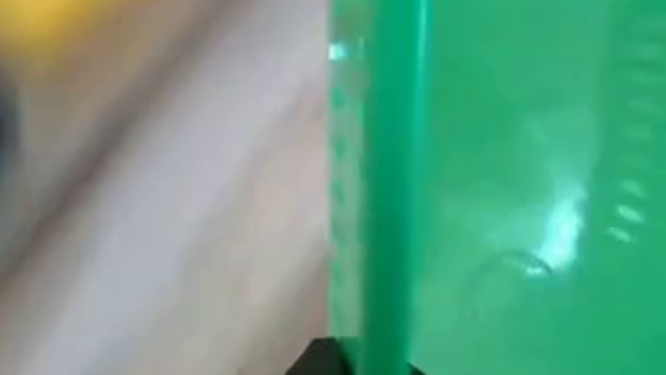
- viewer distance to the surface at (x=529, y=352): 15.7 cm
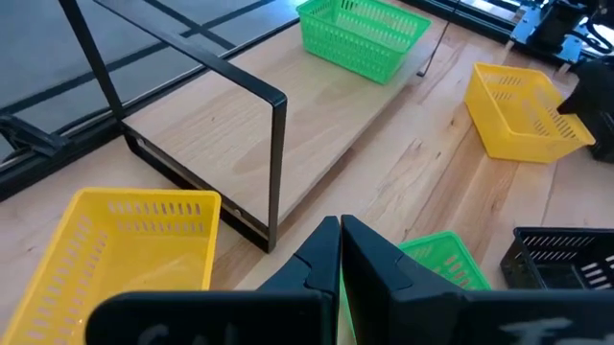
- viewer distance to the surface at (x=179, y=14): 220.8 cm
